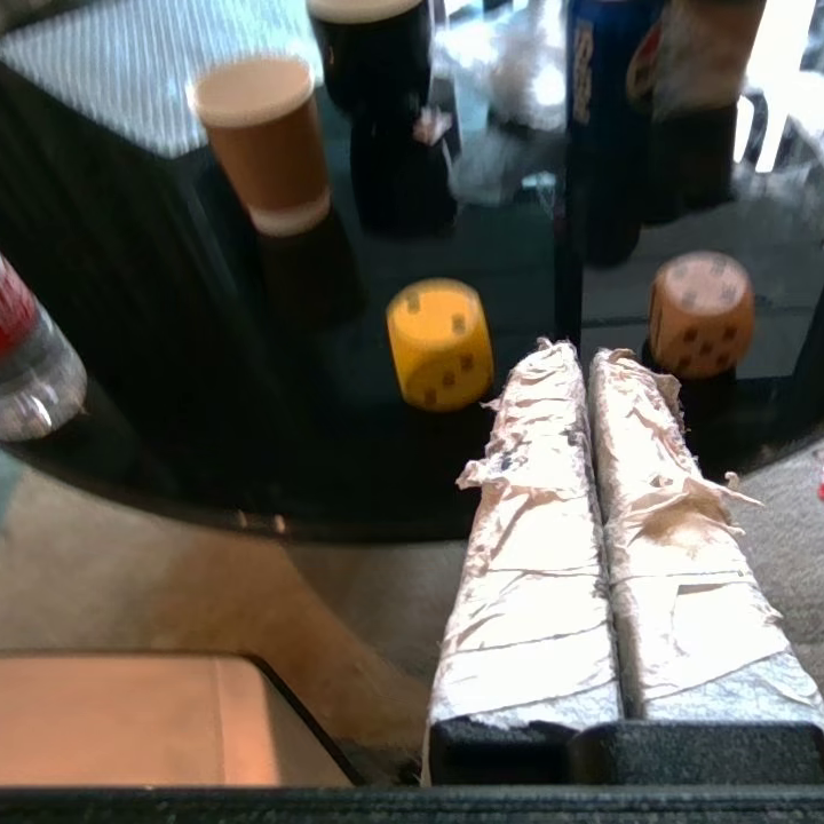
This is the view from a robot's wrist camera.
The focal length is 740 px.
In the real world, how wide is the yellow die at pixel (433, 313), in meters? It's about 0.051 m across.
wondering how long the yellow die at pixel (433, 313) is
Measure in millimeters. My estimate is 73 mm.
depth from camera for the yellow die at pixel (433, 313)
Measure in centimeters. The yellow die at pixel (433, 313) sits about 39.3 cm away.
